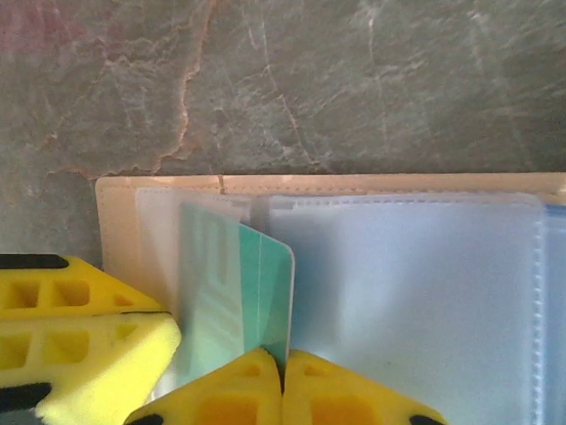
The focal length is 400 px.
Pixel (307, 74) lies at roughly 0.094 m from the camera.
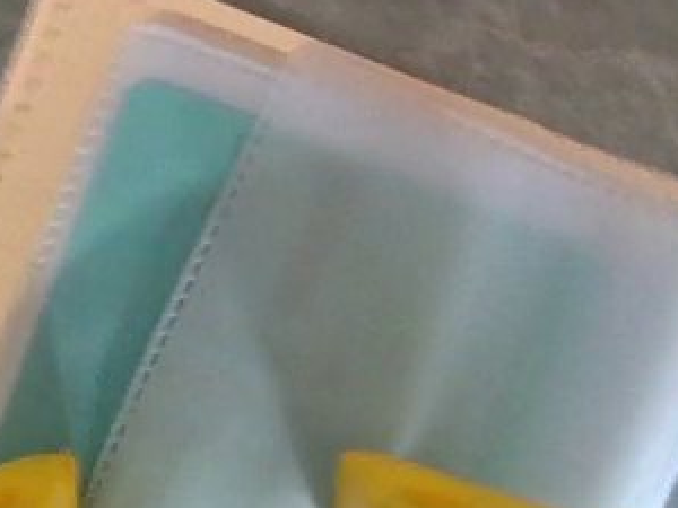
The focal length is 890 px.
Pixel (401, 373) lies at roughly 0.102 m from the camera.
